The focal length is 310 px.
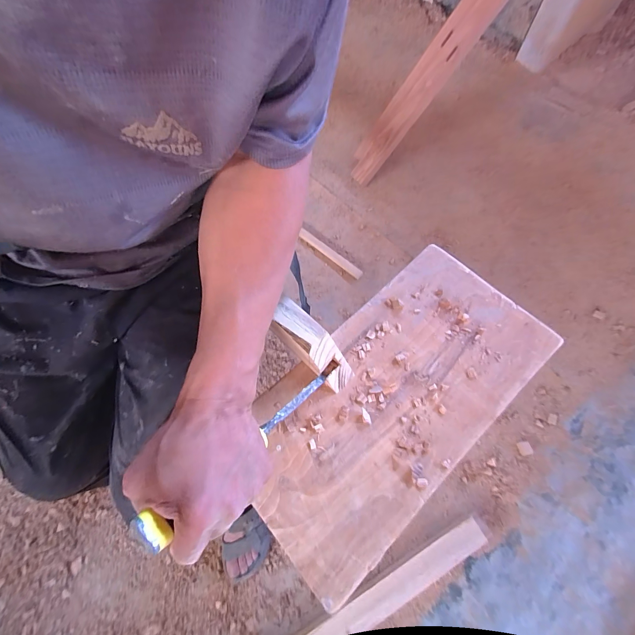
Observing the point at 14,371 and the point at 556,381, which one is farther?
the point at 556,381

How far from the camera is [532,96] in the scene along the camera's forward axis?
1.542 meters

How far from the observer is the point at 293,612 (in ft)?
2.272

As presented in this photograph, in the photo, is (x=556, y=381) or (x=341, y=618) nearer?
(x=341, y=618)

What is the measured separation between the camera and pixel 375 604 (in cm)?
65.3

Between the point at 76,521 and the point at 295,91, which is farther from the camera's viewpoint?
the point at 76,521

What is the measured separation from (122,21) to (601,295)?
55.38 inches

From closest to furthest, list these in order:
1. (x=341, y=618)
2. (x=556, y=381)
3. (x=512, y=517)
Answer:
(x=341, y=618)
(x=512, y=517)
(x=556, y=381)

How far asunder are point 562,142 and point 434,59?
740mm

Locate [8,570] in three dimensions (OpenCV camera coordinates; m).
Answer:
(-0.725, 0.593, 0.725)

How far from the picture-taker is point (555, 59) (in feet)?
5.607

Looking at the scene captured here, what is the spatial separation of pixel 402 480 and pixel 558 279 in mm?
1060

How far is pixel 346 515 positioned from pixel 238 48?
1.416ft

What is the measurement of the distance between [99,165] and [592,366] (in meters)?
1.244

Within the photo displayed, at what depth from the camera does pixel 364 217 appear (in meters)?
1.208

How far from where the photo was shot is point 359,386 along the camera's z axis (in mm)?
431

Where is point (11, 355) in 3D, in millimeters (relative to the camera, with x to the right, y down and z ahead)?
(-350, 43, 354)

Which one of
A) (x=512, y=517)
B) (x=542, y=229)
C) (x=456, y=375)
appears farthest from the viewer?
(x=542, y=229)

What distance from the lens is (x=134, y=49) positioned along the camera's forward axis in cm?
15.6

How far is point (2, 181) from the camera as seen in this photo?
180 mm

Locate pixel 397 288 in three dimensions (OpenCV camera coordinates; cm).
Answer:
(12.6, -4.6, 49.0)

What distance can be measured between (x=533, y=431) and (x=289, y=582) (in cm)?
74.4

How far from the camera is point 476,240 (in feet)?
3.816
